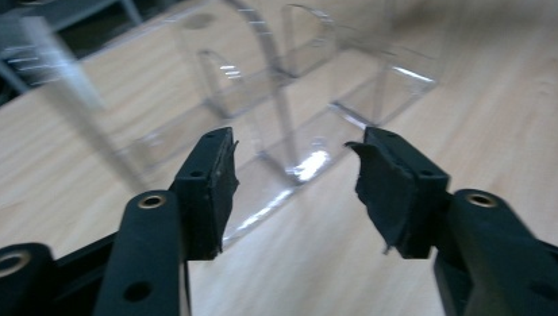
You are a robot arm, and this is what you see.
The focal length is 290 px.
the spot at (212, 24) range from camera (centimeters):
40.5
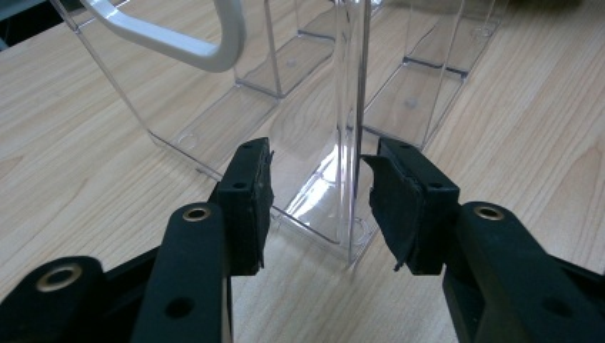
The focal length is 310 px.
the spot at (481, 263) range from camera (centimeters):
6.3
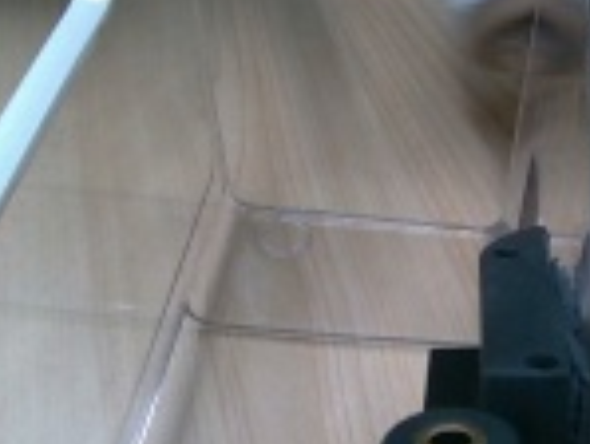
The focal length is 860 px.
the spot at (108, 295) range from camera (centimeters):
24.2
